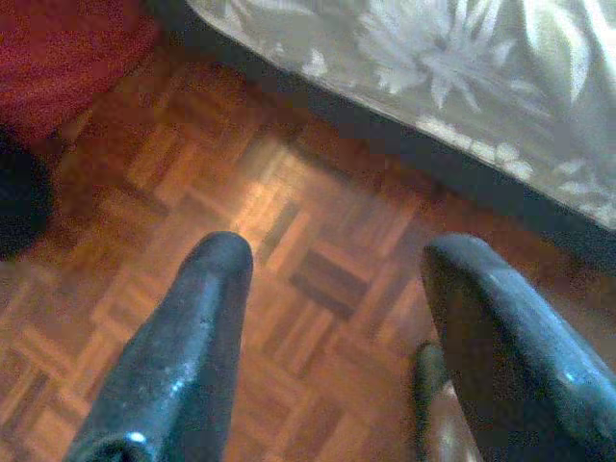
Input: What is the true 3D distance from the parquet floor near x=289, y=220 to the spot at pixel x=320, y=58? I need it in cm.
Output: 30.5 centimetres
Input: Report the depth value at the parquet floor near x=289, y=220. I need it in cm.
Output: 68.7 centimetres
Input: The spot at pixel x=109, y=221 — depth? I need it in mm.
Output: 751 millimetres
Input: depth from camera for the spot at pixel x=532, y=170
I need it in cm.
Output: 41.0 centimetres
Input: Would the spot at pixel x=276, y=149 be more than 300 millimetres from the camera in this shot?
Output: yes
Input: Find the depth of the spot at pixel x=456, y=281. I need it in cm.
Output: 8.3 centimetres
